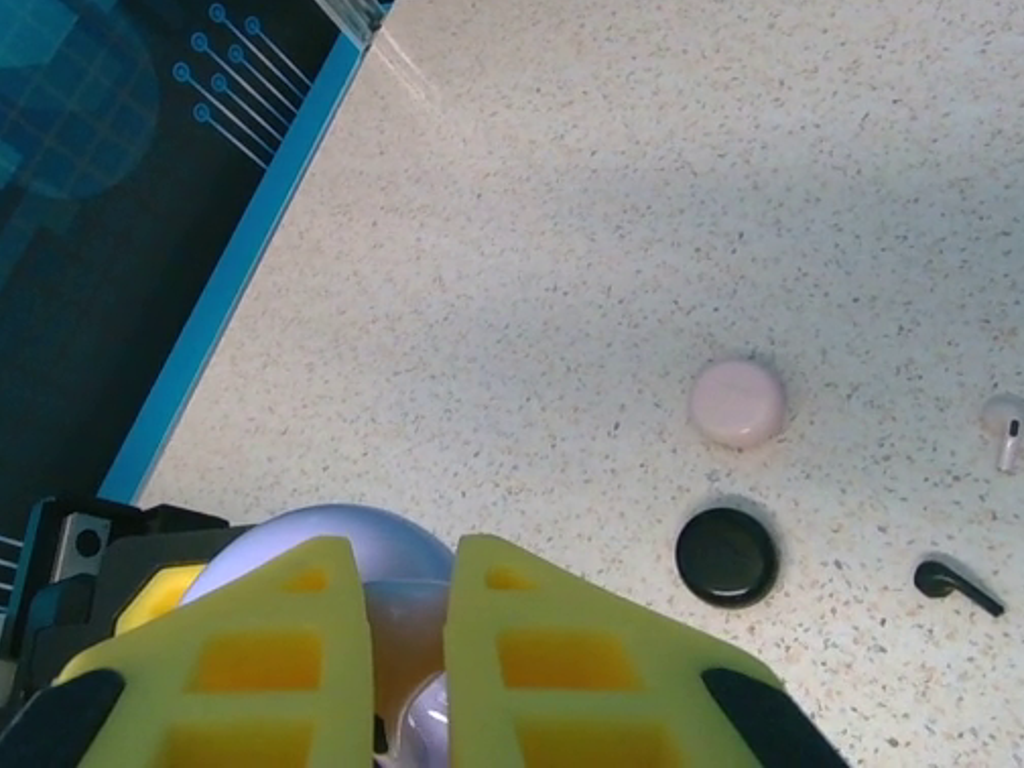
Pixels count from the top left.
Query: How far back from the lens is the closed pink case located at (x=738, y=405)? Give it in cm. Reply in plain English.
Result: The depth of the closed pink case located at (x=738, y=405) is 42 cm.
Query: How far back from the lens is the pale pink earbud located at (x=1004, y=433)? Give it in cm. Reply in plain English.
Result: The pale pink earbud located at (x=1004, y=433) appears at a camera distance of 36 cm.
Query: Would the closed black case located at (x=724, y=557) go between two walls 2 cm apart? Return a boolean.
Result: False
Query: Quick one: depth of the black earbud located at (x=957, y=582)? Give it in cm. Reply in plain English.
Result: Measured from the camera, the black earbud located at (x=957, y=582) is 34 cm away.
